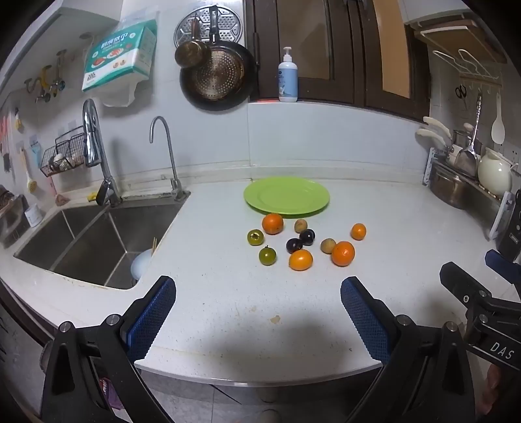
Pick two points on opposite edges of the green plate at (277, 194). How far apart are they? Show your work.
Physical size ~ 21.7 cm
Edge pixels: (244, 195), (329, 195)
Size in the image = 329 - 244 = 85 px
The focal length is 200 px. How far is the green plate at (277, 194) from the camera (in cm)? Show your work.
Distance from the camera = focal length * physical size / size in the image = 200 * 21.7 / 85 = 51.1 cm
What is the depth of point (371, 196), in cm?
52.1
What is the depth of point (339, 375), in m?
0.162
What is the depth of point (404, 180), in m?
0.618
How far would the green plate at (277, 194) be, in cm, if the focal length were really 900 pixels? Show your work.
Distance from the camera = focal length * physical size / size in the image = 900 * 21.7 / 85 = 229.8 cm
